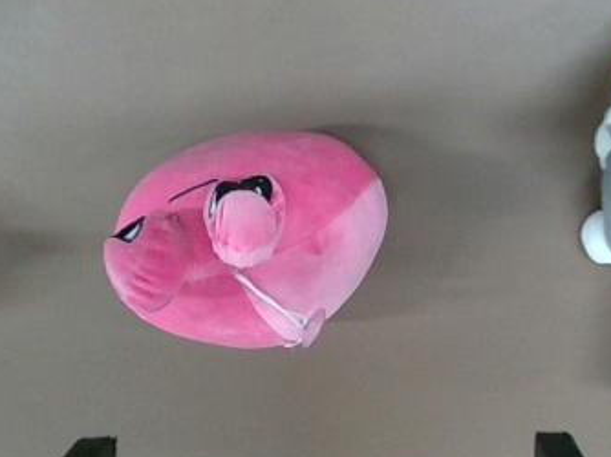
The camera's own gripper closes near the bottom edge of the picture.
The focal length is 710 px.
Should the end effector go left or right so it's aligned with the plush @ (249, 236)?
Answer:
Left
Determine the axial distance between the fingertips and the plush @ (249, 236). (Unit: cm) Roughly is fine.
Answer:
20 cm
